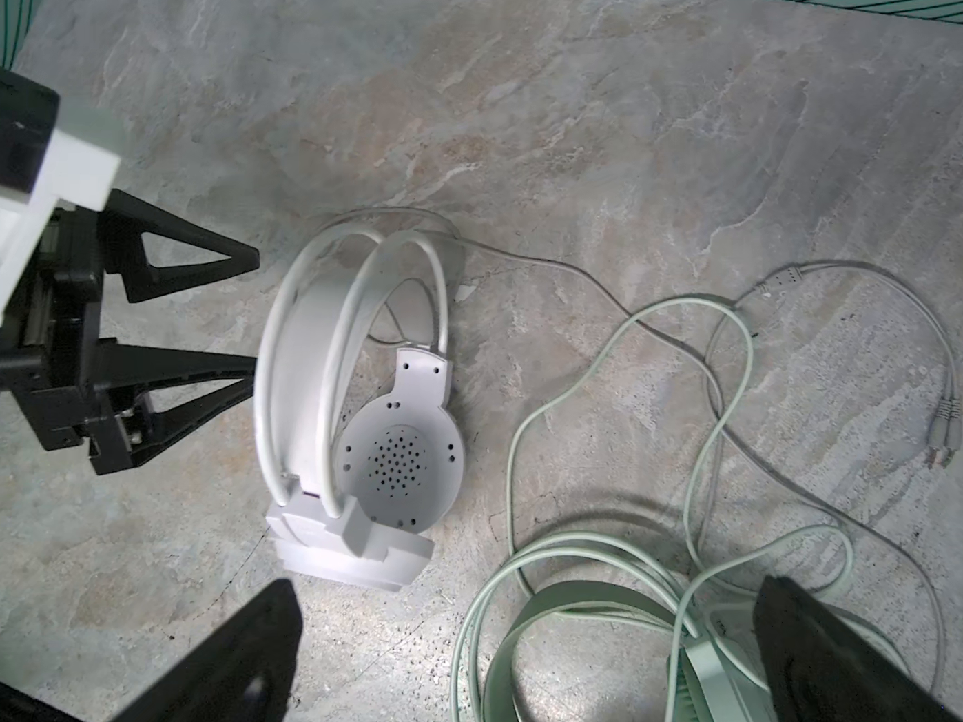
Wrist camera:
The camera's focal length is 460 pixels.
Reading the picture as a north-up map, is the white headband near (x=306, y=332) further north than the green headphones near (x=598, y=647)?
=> Yes.
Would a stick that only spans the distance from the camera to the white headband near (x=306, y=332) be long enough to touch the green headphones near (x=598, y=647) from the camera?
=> No.
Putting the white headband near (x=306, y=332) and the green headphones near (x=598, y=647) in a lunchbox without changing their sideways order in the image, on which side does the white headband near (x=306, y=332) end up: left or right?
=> Left.
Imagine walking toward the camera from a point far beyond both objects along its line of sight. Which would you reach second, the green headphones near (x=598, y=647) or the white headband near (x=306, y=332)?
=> The white headband.
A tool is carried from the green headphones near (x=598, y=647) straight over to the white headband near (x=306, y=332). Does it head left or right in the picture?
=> Left.
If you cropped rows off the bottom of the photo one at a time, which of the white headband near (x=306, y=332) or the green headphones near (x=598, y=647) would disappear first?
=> The green headphones.
